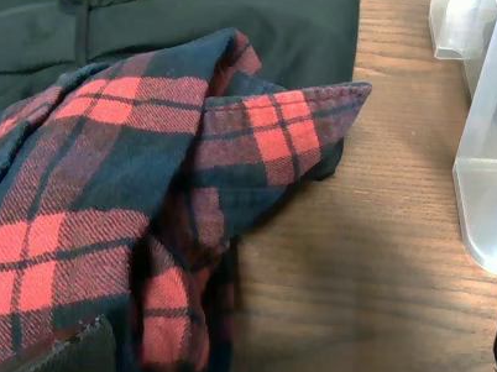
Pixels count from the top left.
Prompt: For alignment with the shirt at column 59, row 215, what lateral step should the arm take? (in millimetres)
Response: left by 69 mm

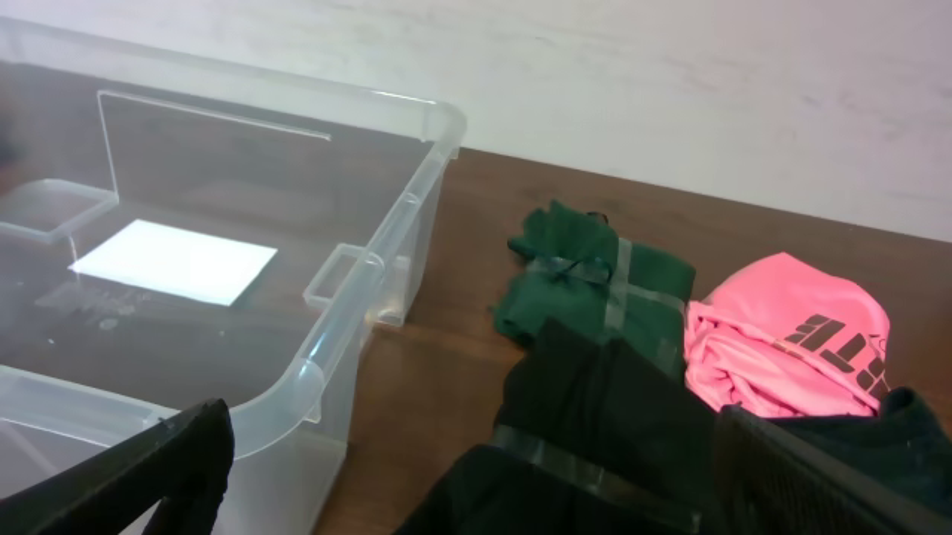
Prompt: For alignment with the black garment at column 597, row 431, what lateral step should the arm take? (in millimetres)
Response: right by 61 mm

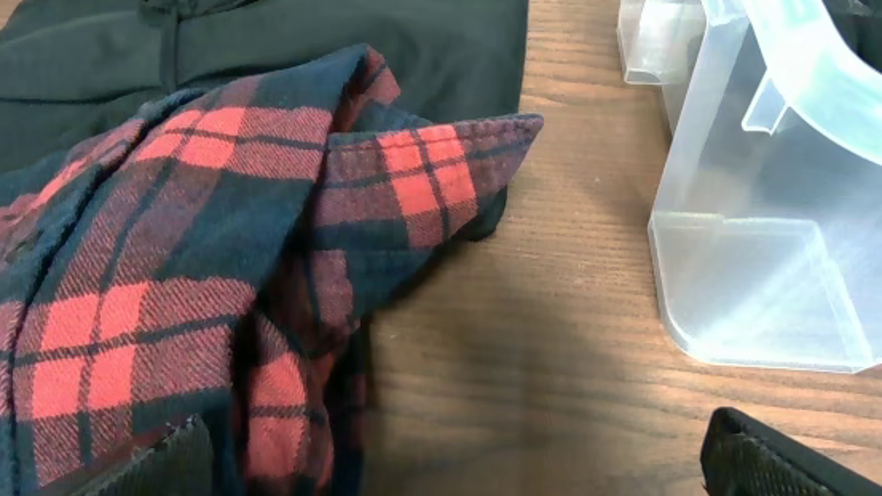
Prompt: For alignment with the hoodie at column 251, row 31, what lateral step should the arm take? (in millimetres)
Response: left by 93 mm

